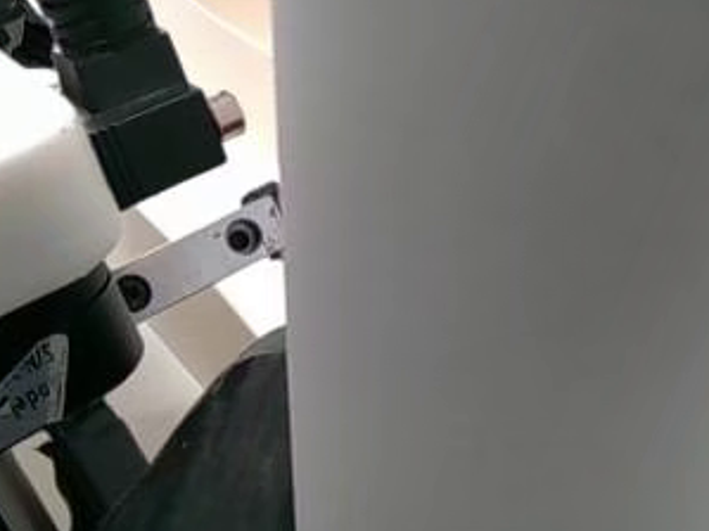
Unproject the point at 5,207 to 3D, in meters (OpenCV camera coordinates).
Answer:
(-0.033, -0.006, 0.096)

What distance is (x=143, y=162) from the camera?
0.375ft

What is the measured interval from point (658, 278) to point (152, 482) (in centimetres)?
3.8

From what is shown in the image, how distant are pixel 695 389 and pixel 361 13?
28mm

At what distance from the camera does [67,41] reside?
0.365 ft

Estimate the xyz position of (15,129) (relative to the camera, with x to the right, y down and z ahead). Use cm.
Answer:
(-3.3, -1.3, 9.7)

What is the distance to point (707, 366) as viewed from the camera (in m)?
0.05

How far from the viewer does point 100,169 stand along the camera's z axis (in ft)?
0.36

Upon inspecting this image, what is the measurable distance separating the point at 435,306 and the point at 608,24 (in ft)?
0.06

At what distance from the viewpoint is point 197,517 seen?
0.06 m

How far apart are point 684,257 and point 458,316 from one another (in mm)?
13

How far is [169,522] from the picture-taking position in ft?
0.20

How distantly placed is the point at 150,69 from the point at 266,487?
6.7cm

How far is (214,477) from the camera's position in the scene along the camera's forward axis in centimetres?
6.5

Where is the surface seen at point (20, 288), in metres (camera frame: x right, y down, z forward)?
(-0.033, 0.002, 0.099)

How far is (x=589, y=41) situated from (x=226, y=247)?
0.12 meters

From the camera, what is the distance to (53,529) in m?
0.18

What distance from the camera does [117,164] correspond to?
4.43 inches
